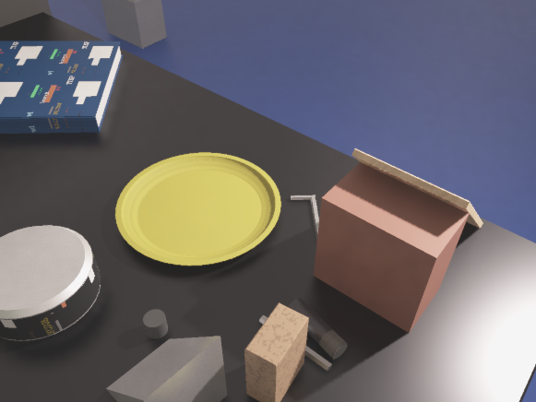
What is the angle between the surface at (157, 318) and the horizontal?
0 deg
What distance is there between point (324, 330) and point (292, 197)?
6 in
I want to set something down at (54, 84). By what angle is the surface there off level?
0 deg
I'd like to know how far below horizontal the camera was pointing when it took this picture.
43 deg
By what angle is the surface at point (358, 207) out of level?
0 deg
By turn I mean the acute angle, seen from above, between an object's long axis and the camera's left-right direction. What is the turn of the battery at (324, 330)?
51 deg
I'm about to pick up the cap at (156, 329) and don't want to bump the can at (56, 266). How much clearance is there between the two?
2 in
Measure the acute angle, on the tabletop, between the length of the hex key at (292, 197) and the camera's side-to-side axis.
87 deg
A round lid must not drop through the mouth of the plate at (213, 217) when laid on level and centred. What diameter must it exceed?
5 in
